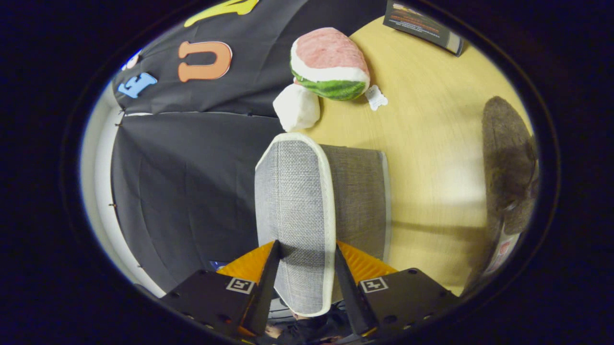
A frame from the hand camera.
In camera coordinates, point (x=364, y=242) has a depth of 168 millimeters.
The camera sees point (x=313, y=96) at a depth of 360 millimeters.
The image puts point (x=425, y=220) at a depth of 163 millimeters.
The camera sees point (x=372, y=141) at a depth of 256 millimeters.
